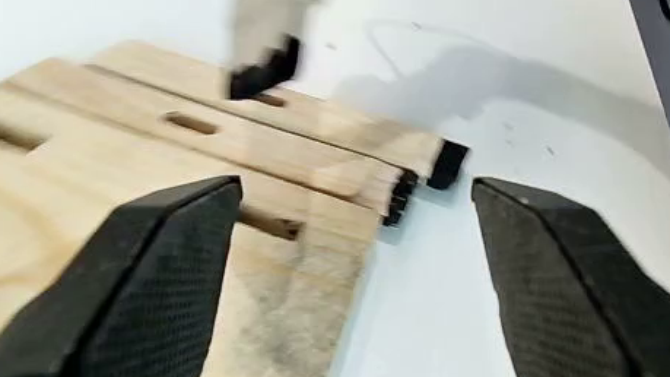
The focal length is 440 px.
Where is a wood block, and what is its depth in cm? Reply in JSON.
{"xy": [330, 170], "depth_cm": 24.4}
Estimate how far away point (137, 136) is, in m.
0.23
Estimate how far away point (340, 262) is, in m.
0.20
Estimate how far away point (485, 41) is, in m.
0.41
